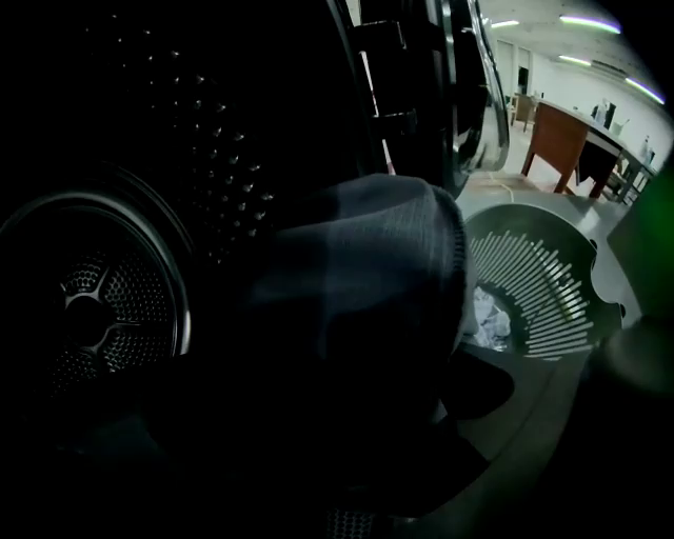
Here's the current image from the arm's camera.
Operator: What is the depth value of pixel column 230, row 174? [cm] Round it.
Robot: 19 centimetres
